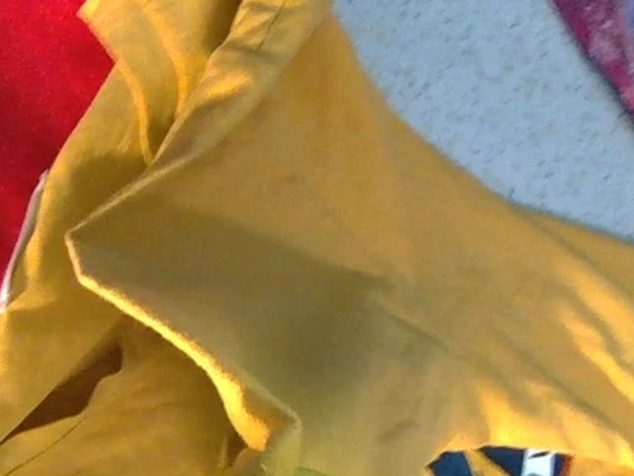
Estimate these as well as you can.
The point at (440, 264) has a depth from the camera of 27.9 centimeters.
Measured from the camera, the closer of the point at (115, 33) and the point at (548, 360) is the point at (115, 33).
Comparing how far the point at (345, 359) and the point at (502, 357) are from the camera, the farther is the point at (502, 357).
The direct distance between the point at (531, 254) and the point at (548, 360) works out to 5.1 centimeters.
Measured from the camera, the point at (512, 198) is 32.4 centimeters away.
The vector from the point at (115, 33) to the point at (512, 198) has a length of 21.1 centimeters.
